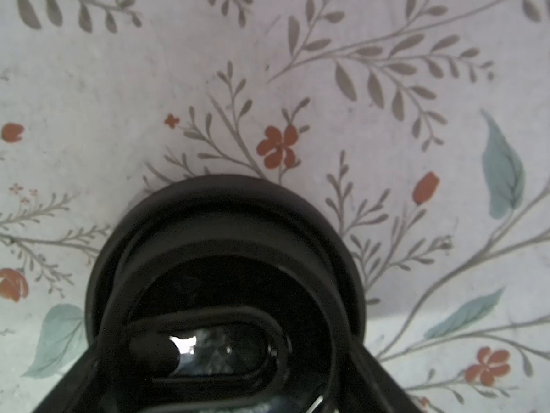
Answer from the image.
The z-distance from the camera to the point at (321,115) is 9.4 cm.
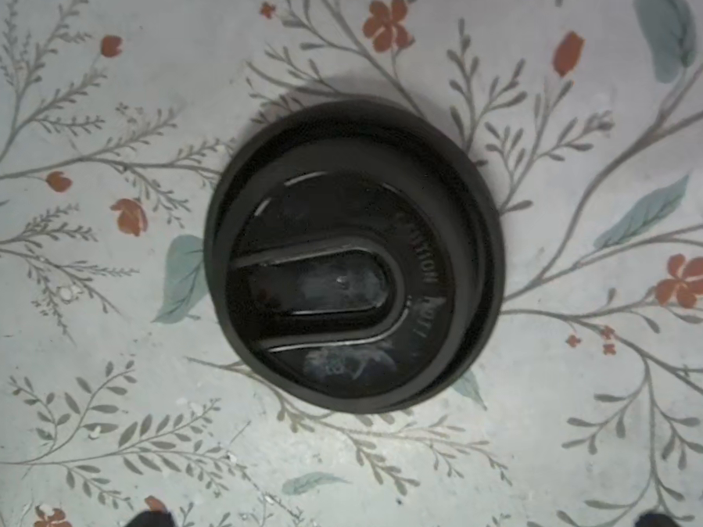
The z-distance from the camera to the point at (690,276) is 14.2 cm.
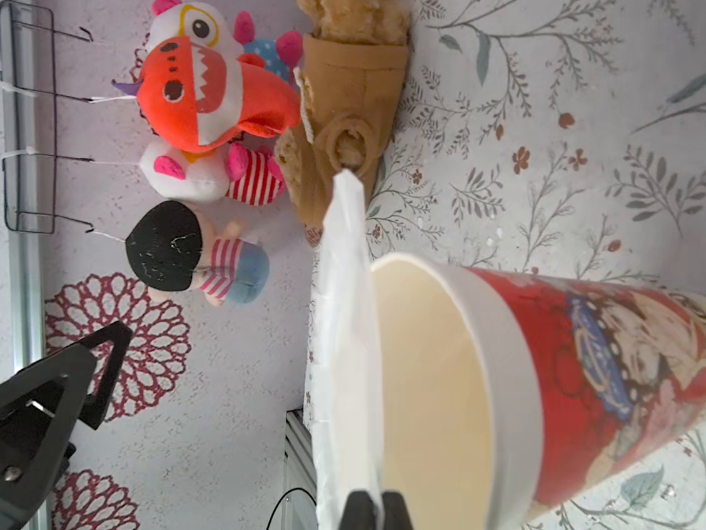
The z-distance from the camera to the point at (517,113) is 30.2 cm.
